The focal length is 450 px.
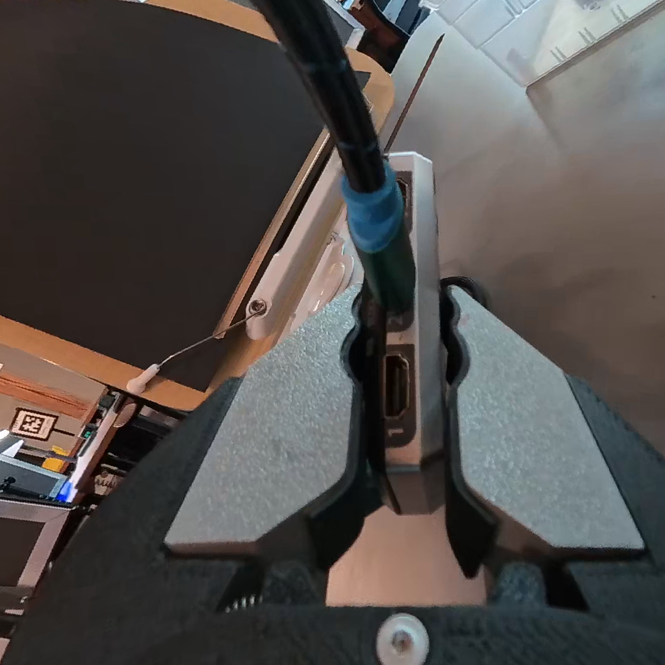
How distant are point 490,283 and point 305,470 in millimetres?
218

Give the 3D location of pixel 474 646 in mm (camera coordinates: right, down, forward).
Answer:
(16, 35, 48)

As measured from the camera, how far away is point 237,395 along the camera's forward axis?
0.09 metres

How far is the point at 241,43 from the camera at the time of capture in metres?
0.39

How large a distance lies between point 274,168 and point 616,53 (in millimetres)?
246

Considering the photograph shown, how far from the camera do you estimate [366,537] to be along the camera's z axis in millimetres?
250

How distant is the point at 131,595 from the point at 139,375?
25.9cm

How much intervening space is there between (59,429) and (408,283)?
5290 millimetres

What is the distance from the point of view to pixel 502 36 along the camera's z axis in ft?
1.01

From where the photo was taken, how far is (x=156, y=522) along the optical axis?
2.83 inches

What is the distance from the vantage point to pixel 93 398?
466.5cm

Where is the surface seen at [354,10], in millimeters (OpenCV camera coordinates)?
(152, -1819, 2542)

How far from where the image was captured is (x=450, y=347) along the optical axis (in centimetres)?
10.7

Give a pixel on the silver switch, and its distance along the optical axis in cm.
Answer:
[420,376], 9.9 cm

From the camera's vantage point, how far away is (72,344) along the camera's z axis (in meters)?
0.32
